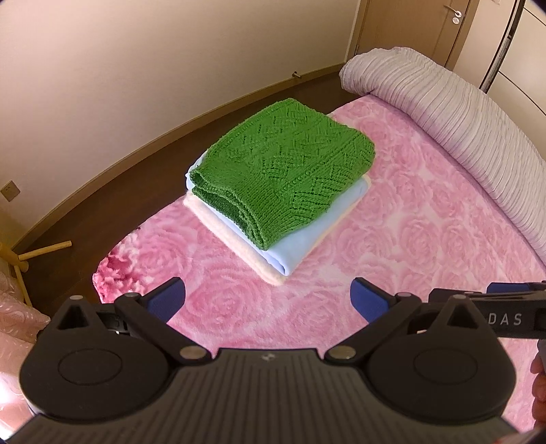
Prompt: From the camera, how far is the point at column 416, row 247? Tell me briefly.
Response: In camera coordinates, the point at column 416, row 247 has a depth of 47.0 centimeters.

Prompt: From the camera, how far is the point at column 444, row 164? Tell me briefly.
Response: In camera coordinates, the point at column 444, row 164 has a depth of 61.6 centimeters.

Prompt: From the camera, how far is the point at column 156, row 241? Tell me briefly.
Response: In camera coordinates, the point at column 156, row 241 has a depth of 39.6 centimeters.

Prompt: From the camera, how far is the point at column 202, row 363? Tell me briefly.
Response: In camera coordinates, the point at column 202, row 363 has a depth of 5.8 centimeters.

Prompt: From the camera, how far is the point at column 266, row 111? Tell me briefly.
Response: In camera coordinates, the point at column 266, row 111 has a depth of 40.4 centimeters.

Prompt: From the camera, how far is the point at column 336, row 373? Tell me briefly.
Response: In camera coordinates, the point at column 336, row 373 has a depth of 5.3 centimeters.

